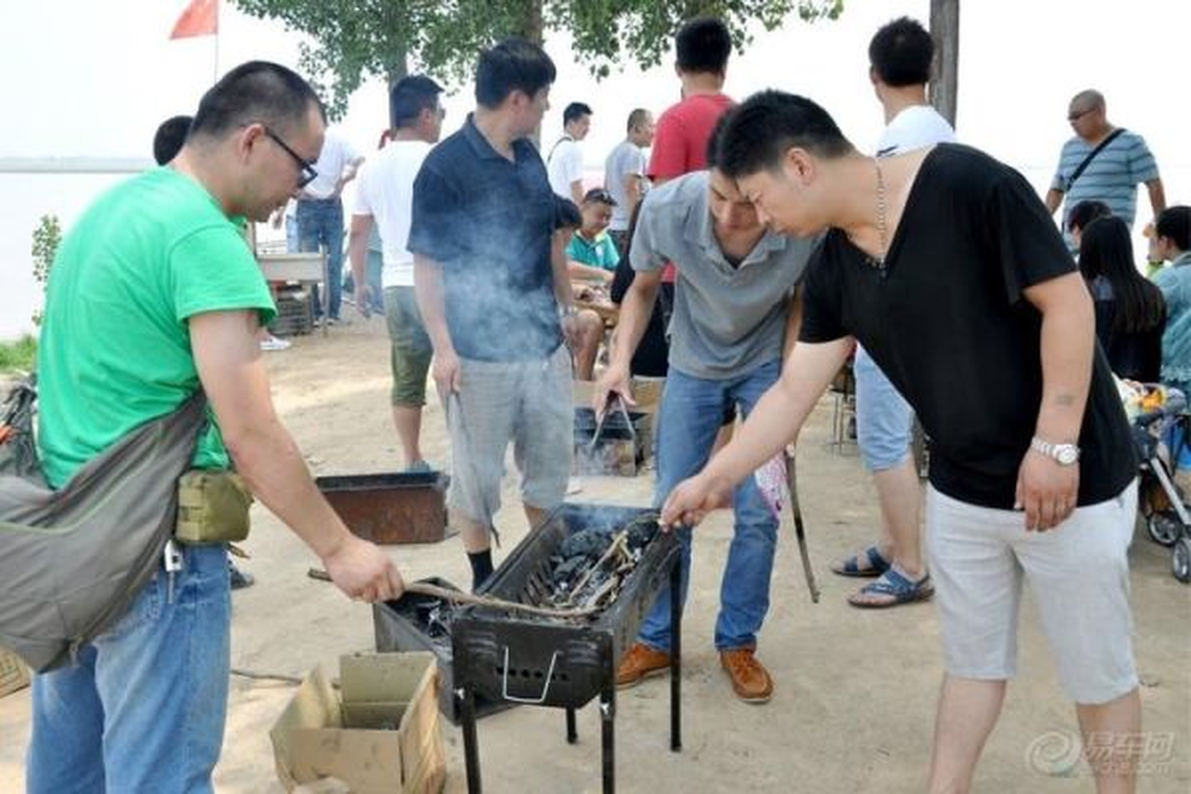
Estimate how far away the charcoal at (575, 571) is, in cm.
355.5
